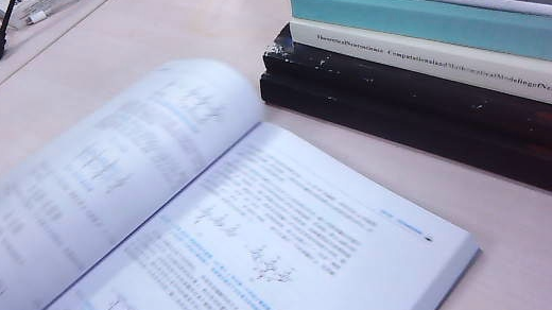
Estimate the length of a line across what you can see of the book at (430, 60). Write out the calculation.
True size ≈ 2.4 cm
Endpoints: (427, 74), (435, 42)
Size in the image = sqrt((435 - 427)^2 + (74 - 42)^2) = 33 px
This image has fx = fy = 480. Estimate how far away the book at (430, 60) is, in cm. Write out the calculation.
Distance from the camera = focal length * true size / size in the image = 480 * 2.4 / 33 = 34.9 cm
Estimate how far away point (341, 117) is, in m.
0.409
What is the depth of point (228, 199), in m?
0.369
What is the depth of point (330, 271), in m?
0.317
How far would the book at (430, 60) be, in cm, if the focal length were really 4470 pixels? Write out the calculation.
Distance from the camera = focal length * true size / size in the image = 4470 * 2.4 / 33 = 325.1 cm
